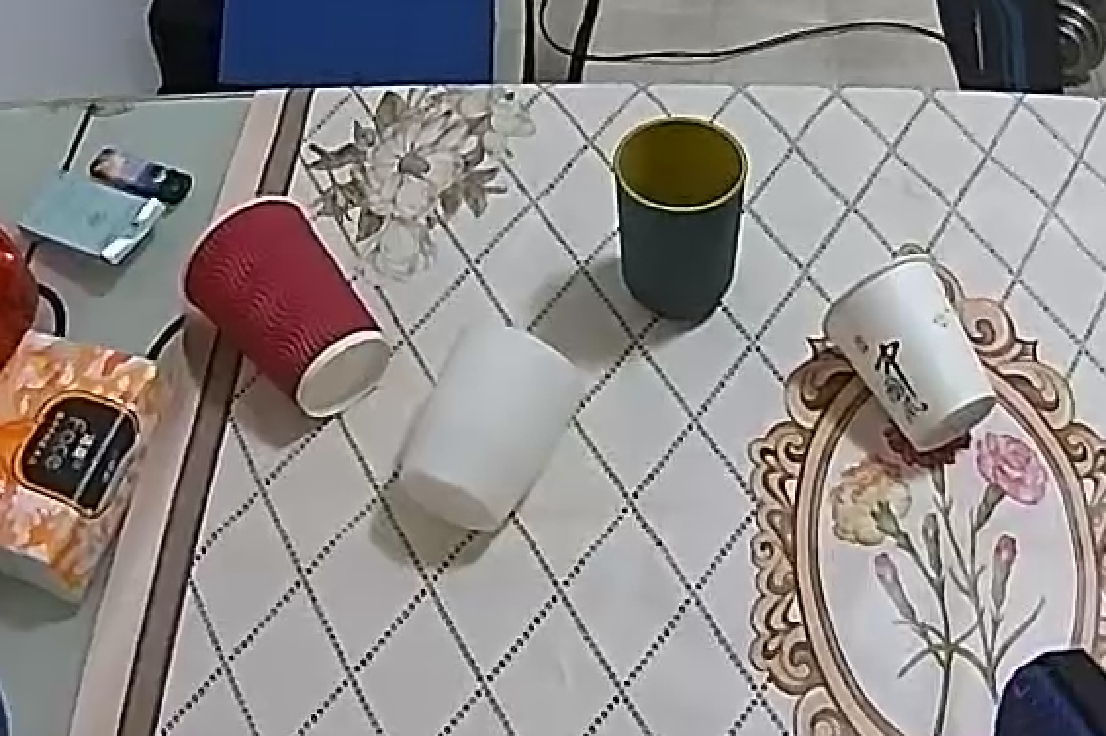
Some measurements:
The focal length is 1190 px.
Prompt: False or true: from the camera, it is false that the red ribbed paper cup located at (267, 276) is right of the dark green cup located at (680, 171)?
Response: True

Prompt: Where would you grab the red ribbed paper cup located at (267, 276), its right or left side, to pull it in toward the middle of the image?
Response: Right

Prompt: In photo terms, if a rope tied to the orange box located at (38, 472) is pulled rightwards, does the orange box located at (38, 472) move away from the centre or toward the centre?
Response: Toward the centre

